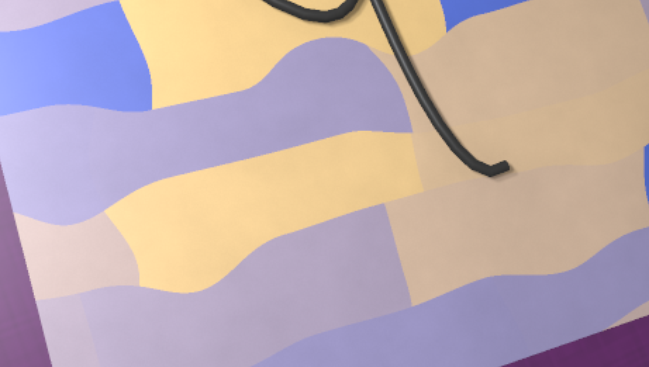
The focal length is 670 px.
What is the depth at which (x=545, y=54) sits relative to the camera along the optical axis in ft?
1.332

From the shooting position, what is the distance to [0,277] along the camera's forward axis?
1.111 feet

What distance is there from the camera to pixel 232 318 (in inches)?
13.69

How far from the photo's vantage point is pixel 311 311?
13.92 inches

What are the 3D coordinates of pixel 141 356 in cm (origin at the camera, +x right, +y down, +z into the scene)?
(-9.2, 8.8, 33.8)

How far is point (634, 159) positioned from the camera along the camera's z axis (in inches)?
15.68

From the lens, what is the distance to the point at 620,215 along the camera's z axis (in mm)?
389

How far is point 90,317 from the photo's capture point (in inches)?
13.36

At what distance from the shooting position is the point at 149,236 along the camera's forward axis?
1.154 ft

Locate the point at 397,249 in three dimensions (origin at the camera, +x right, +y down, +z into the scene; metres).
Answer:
(0.041, 0.037, 0.367)

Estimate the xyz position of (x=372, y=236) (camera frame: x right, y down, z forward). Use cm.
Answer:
(2.6, 3.0, 36.7)

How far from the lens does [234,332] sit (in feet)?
1.136
